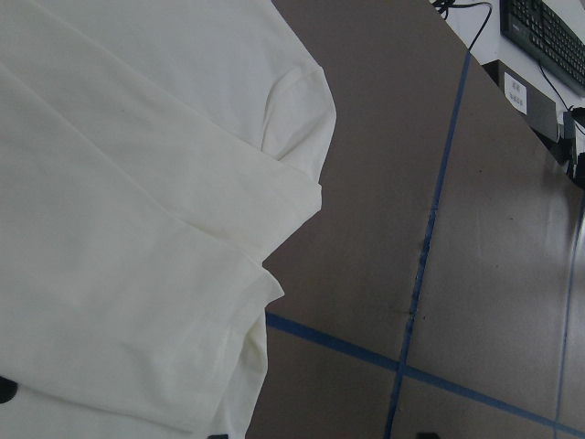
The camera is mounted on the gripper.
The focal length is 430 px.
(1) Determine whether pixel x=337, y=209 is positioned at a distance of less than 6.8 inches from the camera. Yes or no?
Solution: no
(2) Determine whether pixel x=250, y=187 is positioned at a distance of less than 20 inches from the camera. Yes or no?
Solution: yes
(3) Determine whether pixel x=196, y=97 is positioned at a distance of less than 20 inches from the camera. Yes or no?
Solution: yes
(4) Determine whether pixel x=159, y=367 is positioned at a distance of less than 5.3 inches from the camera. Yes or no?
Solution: no
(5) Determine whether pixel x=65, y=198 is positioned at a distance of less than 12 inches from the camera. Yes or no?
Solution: yes
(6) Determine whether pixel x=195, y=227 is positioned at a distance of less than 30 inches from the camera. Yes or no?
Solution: yes
